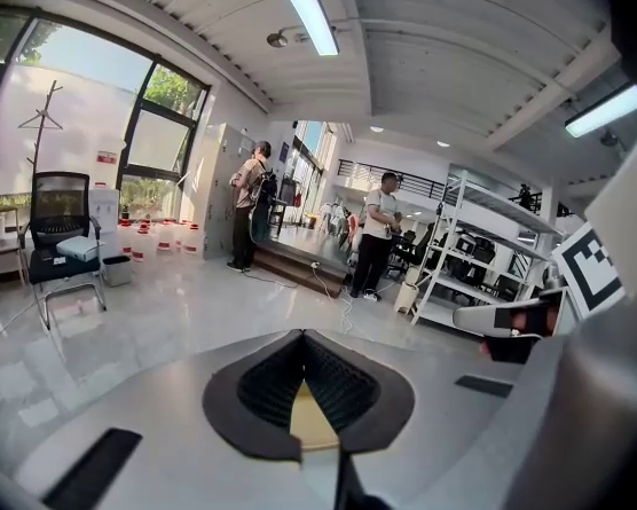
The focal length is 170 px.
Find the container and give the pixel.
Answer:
[312,420]

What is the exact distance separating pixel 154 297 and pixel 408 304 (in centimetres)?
287.6

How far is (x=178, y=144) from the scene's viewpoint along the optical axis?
1690mm

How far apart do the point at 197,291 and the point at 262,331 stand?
0.78m

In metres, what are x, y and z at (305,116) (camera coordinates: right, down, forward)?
(-0.187, -2.455, 2.531)

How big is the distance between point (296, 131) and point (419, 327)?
4.90 m

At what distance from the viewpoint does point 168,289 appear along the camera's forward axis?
126.4cm

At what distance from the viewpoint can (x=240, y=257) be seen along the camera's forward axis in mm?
2055

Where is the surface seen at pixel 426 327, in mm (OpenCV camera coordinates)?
(1435, 953, 2029)

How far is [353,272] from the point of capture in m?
2.81

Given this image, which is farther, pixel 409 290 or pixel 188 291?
pixel 409 290

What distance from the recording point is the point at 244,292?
170.2 cm

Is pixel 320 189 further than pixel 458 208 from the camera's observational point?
Yes

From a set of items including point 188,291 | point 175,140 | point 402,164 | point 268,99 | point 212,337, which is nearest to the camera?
point 212,337

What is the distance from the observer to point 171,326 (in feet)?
3.07

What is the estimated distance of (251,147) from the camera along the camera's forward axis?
2144 mm

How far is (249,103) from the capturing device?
220.2 cm

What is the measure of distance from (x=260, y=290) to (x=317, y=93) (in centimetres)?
305.3
